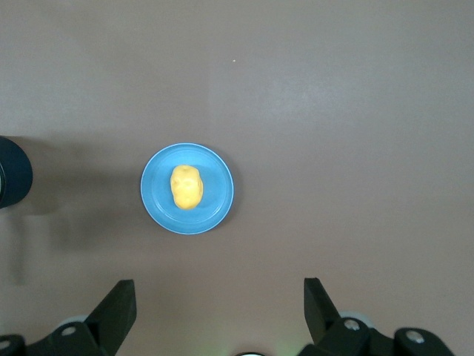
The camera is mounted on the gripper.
**Is the statement that the yellow potato outsizes the light-blue plate at pixel column 198, row 220 in real life untrue?**
yes

**From one position equally far from both, which of the light-blue plate at pixel column 198, row 220 or the yellow potato would only fit entirely in the frame at a wider zoom?**
the light-blue plate

